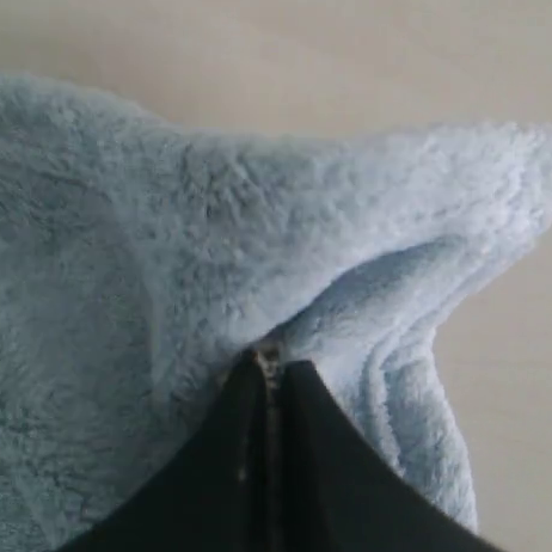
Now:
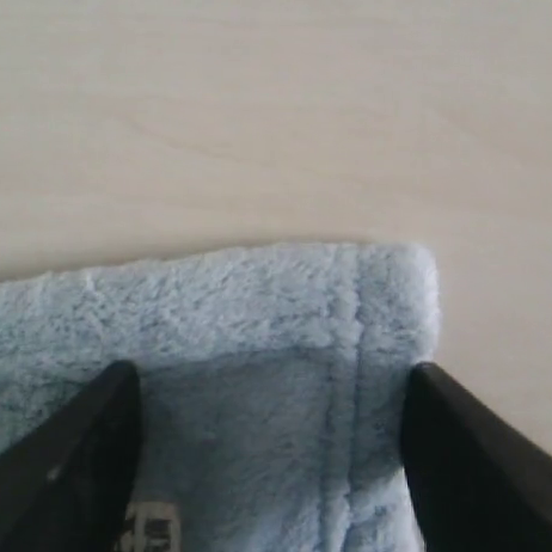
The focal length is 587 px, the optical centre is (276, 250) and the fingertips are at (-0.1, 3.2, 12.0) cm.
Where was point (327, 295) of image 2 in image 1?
[501, 181]
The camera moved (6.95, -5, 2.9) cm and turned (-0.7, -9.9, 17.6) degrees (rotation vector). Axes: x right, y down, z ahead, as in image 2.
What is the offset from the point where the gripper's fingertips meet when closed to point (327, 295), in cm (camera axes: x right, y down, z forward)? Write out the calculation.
In image 1: (501, 181)
Lens distortion: small
Corrected for the turn = (501, 181) rotated by (0.7, 9.9, -17.6) degrees = (589, 81)
Shift in x = 589 - 327 = 262 px
Pixels from centre = 589 - 276 = 313 px
Depth = (focal length * move right - pixels from centre * move ahead) / shift = (587 * 6.95 - 313 * 2.9) / 262 = (4079.65 - 907.7) / 262 = 3171.95 / 262 = 12.1 cm
Right of the camera = (x - centre x) * depth / focal length = (327 - 276) * 12.1 / 587 = 1.1 cm
Down from the camera = (y - centre y) * depth / focal length = (295 - 250) * 12.1 / 587 = 0.9 cm
From the fingertips = (right, down, depth) - fingertips = (1.1, 0.9, 12.1) - (-0.1, 3.2, 12.0) = (1.2, -2.3, 0.1) cm
Would the fingertips close on that exact spot? no
